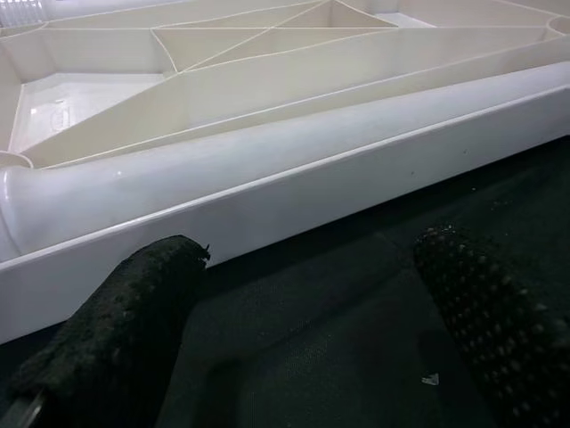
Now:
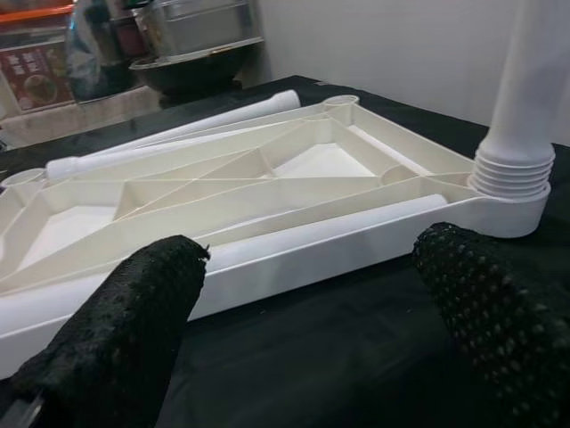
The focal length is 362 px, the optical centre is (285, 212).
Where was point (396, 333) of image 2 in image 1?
out of view
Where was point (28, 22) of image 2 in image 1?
out of view
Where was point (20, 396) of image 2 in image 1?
on the gripper
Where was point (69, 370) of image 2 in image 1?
on the gripper
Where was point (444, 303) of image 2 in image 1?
on the gripper
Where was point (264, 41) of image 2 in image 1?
out of view
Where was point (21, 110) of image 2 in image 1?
out of view
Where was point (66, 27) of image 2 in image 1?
out of view
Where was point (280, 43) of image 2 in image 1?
out of view
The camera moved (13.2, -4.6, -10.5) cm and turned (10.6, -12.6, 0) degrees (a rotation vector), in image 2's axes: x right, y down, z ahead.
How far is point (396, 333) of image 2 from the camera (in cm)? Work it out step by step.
Match in image 1: out of view, so can't triangulate
Depth by eye ≈ 19.7 cm
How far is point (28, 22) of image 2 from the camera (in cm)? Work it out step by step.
Match in image 1: out of view, so can't triangulate
Depth by eye ≈ 94.0 cm
